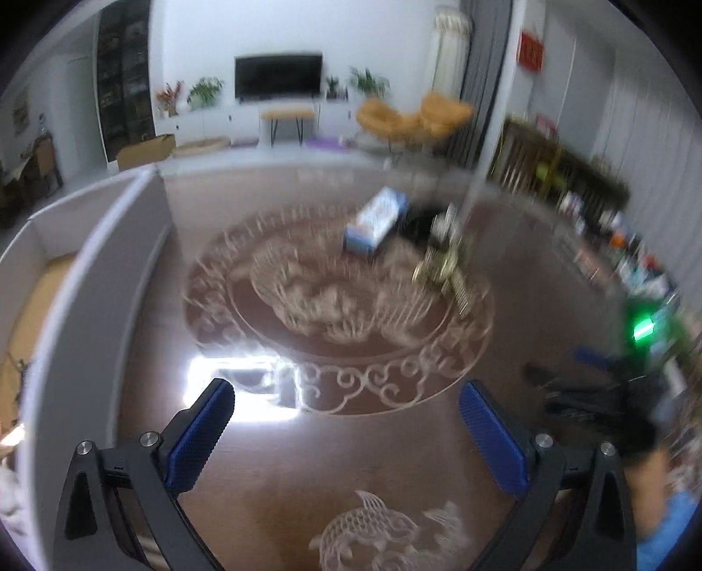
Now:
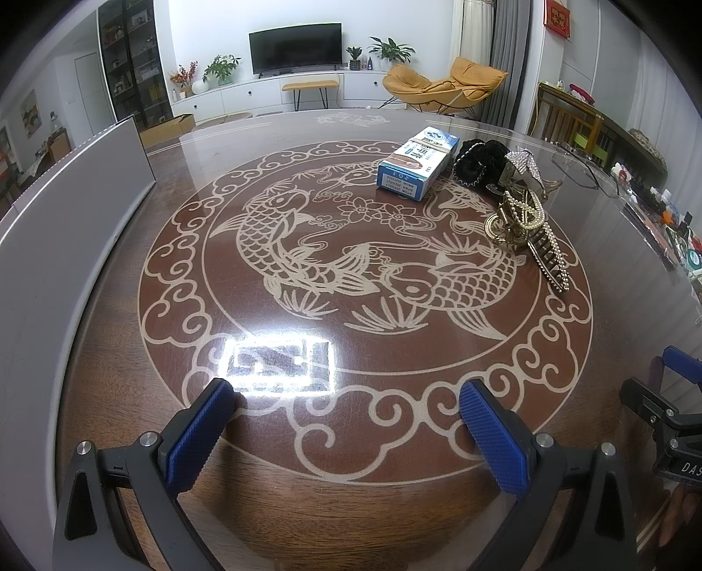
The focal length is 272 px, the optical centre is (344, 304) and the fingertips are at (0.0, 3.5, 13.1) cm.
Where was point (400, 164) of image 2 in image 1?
[358, 229]
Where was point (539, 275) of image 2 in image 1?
[449, 304]
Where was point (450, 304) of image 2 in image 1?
[384, 323]
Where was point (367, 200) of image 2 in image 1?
[336, 255]
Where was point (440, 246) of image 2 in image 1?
[381, 287]
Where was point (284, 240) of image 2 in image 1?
[283, 283]
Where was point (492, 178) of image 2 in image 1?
[424, 238]
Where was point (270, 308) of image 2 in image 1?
[279, 327]
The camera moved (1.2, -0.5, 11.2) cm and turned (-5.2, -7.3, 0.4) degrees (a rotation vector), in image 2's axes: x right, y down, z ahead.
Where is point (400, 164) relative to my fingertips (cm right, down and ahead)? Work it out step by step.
Match in image 1: (358, 229)
Lens distortion: too large to triangulate
Estimated depth ≈ 19.7 cm
Right of the camera ≈ 4.6 cm
Down from the camera ≈ -11.5 cm
Offset = (right, down, depth) − fingertips = (4.6, -11.5, 19.7) − (0.0, 3.5, 13.1) = (4.6, -15.0, 6.6) cm
Between the fingers? no
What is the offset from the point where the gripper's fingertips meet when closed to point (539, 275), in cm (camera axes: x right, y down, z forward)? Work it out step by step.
Match in image 1: (449, 304)
Lens distortion: too large to triangulate
Estimated depth ≈ 15.9 cm
Right of the camera ≈ 14.2 cm
Down from the camera ≈ -2.1 cm
Offset = (right, down, depth) − fingertips = (14.2, -2.1, 15.9) − (0.0, 3.5, 13.1) = (14.2, -5.6, 2.8) cm
Between the fingers? no
